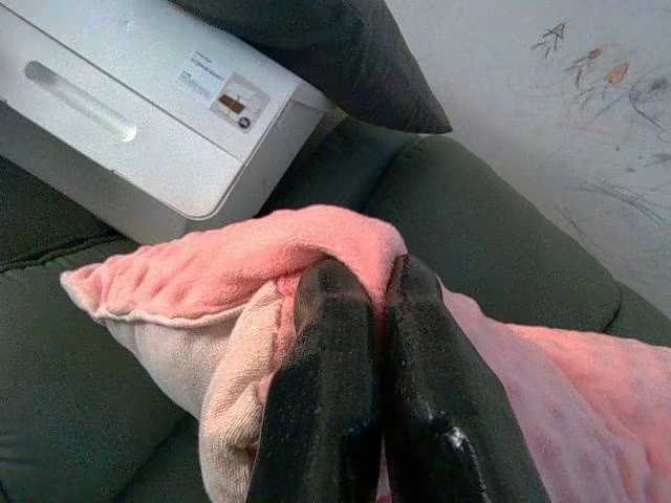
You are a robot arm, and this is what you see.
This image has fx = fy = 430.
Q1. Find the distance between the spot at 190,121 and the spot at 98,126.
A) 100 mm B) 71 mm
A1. A) 100 mm

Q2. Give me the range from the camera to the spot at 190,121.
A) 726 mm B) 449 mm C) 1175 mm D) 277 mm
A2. B) 449 mm

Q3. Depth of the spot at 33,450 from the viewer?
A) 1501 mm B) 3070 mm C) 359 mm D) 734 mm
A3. C) 359 mm

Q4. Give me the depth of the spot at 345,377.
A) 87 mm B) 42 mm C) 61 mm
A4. C) 61 mm

